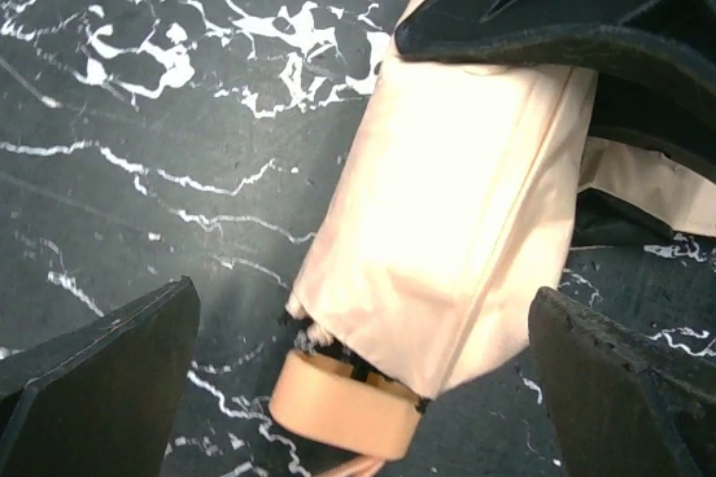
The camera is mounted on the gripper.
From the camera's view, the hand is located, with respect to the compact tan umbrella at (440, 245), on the left.
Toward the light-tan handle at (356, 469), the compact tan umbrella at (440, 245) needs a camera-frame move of 0.026 m left, 0.082 m down and 0.035 m forward.
